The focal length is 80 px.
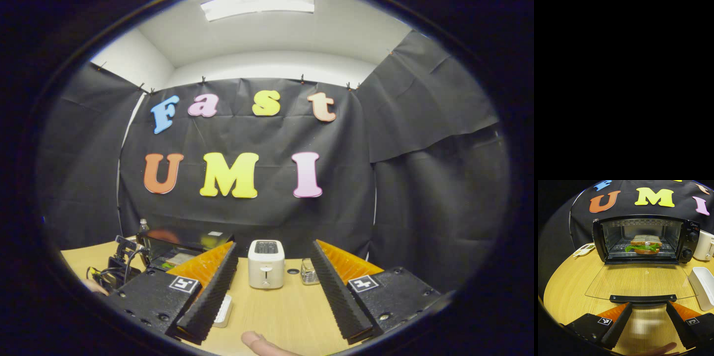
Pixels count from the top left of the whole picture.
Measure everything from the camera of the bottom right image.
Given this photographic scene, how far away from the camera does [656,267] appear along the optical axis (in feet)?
0.842

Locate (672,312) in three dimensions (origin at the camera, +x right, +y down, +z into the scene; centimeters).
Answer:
(6.6, 8.1, 8.9)

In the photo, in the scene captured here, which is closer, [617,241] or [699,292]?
[699,292]

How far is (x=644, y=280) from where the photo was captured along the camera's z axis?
0.735ft

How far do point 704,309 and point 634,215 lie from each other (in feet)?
1.085

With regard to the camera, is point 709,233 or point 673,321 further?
point 709,233

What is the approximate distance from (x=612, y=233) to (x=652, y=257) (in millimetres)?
201

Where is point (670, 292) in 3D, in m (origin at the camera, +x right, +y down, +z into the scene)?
(0.110, 0.073, 0.169)

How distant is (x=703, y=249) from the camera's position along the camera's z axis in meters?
0.199

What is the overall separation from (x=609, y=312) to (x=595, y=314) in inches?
3.80

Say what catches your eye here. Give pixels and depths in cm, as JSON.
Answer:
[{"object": "electric oven", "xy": [646, 239], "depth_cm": 23.8}]

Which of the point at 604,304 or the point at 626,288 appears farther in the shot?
the point at 626,288

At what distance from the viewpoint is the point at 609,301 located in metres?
0.185

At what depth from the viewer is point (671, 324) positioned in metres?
0.101

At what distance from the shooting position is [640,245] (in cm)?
23.2

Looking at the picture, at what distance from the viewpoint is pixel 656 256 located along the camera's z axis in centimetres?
24.8

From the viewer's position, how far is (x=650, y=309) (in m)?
0.146
